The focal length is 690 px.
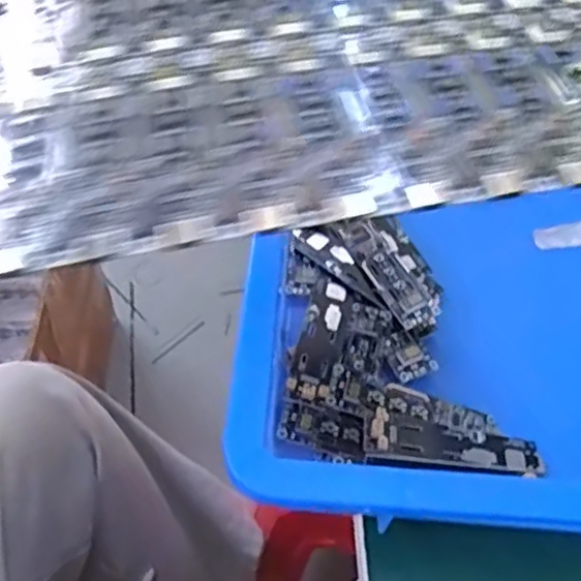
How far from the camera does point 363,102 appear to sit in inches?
8.89

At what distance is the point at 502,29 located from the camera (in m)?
0.25

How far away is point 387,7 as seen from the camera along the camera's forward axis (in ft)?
0.86

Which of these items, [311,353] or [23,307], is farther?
[23,307]

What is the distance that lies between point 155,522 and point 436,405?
0.42 metres

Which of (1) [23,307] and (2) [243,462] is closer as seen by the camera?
(2) [243,462]

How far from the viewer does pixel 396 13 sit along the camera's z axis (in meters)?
0.26

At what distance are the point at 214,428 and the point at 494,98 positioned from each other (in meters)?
1.01

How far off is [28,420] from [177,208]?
0.42m

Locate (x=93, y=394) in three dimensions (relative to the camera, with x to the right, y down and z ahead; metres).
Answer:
(-0.196, 0.103, 0.706)

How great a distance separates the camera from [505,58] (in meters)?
0.24

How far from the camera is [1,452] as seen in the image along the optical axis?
543 millimetres

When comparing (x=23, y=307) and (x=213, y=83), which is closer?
(x=213, y=83)

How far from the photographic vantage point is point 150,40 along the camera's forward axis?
25.1 centimetres

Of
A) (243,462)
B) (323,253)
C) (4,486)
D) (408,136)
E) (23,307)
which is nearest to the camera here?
(408,136)

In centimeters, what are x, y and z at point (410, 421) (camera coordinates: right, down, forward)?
(6.2, 6.7, 36.1)

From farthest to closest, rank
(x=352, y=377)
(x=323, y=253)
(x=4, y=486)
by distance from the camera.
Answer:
(x=4, y=486) → (x=323, y=253) → (x=352, y=377)

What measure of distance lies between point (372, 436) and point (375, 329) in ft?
0.21

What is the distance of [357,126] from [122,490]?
56.7 centimetres

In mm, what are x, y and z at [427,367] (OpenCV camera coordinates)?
(75, 41, 379)

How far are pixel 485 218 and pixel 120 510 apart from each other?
0.46m

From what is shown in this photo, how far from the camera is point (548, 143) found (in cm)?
21.3

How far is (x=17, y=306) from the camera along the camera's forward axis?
3.489 ft
